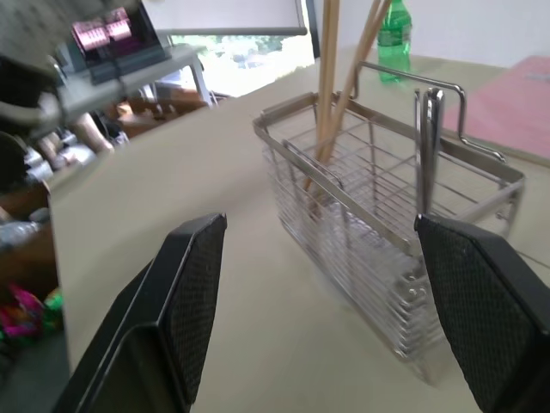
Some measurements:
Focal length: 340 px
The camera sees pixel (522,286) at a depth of 61 mm.
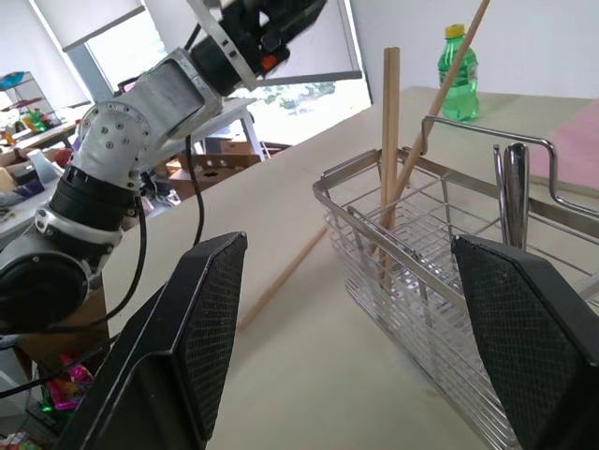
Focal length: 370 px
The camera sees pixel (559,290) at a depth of 66 mm.
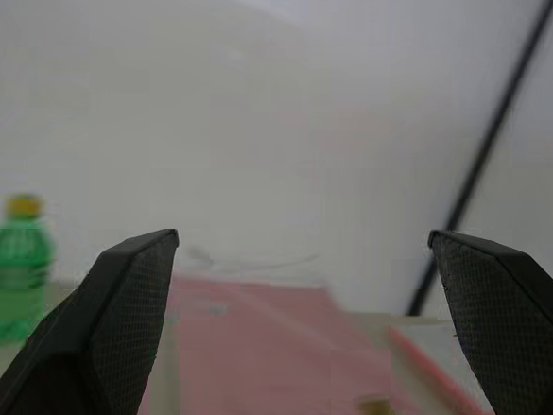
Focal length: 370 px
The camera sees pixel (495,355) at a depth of 74 mm.
